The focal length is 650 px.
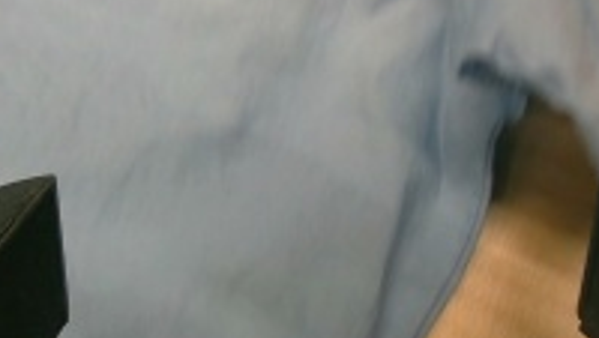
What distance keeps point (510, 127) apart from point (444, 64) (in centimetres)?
2.0

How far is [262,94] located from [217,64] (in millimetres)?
14

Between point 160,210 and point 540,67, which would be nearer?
point 540,67

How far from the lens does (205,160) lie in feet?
0.473

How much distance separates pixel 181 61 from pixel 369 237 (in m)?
0.061

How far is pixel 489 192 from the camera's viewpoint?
0.446 feet

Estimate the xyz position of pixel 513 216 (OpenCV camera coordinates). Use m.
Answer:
(0.043, 0.010, 0.134)

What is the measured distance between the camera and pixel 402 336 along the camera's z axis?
129 mm

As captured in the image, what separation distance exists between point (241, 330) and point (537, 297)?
5.9cm

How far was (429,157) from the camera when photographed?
0.457 ft

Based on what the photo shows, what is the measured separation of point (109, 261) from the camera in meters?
0.140

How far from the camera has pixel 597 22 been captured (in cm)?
13.0

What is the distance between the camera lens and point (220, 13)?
0.155 metres

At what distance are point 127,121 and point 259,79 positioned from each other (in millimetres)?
32

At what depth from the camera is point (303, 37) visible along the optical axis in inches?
5.94

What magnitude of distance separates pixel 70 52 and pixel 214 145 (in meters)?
0.045

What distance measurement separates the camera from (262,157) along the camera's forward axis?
143mm

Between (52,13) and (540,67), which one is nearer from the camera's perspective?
(540,67)

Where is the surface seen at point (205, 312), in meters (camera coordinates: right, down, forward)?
(-0.020, 0.030, 0.134)

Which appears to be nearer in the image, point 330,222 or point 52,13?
point 330,222

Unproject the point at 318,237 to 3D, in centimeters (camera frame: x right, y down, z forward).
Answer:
(0.4, 1.4, 13.6)
